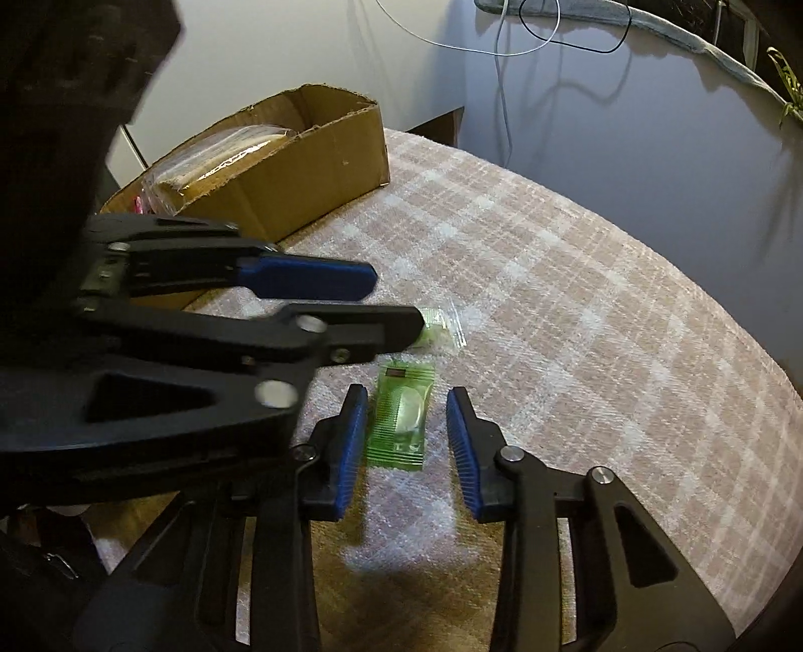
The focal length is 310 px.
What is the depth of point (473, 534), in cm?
9.7
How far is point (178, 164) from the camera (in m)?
0.17
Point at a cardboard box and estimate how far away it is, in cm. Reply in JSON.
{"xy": [336, 159], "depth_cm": 17.3}
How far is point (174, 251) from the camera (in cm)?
8.6
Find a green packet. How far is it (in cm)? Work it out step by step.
Position in the image: (405, 383)
Edges: (375, 411), (425, 418)
Apparent size = √((425 - 375)² + (418 - 411)²) = 50 px
Actual size ≈ 2.1 cm
Depth = focal length · actual size / apparent size = 310 · 2.1 / 50 = 13.0 cm
